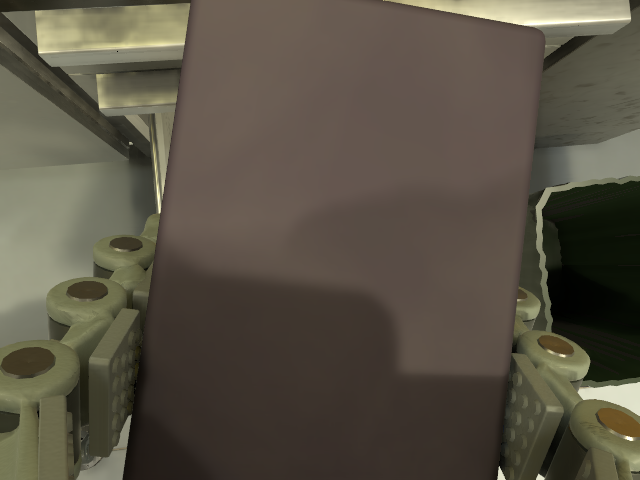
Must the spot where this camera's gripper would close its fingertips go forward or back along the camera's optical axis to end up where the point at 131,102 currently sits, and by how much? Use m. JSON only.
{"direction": "forward", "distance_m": 0.352}

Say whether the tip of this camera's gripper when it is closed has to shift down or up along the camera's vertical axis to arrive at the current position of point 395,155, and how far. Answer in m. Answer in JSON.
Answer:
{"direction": "up", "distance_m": 0.031}

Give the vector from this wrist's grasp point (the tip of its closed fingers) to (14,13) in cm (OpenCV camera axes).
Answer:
(-21.5, -17.4, 22.4)

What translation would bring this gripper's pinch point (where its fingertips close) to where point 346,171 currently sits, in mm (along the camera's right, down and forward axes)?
(6, -27, -45)

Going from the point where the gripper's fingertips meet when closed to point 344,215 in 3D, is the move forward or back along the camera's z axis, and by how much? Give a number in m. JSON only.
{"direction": "back", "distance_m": 0.045}

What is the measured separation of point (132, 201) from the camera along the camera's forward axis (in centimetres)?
103.3

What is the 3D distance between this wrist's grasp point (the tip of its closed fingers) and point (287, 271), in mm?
48

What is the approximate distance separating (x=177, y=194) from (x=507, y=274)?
0.220ft

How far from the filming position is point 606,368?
725 mm

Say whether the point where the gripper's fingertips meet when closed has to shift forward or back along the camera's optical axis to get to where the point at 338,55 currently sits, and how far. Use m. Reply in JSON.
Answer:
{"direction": "back", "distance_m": 0.044}

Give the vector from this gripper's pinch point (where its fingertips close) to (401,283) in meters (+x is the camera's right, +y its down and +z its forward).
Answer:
(0.017, -0.005, -0.044)

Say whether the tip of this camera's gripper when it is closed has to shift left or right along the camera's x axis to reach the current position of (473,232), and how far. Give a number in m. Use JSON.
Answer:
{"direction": "right", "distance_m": 0.032}

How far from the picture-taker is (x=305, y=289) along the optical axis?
103 mm

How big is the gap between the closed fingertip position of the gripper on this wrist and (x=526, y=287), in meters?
0.63

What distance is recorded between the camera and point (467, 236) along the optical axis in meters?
0.11

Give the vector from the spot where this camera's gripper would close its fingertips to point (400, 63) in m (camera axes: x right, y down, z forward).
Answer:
(0.017, -0.049, -0.043)

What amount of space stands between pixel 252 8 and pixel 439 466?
0.319 feet

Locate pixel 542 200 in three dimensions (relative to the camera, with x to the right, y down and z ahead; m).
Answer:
(0.283, -0.050, 0.672)

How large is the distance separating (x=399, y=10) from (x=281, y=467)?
9.3cm

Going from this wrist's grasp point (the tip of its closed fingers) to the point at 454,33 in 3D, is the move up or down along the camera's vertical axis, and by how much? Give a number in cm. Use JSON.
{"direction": "up", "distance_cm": 5.6}
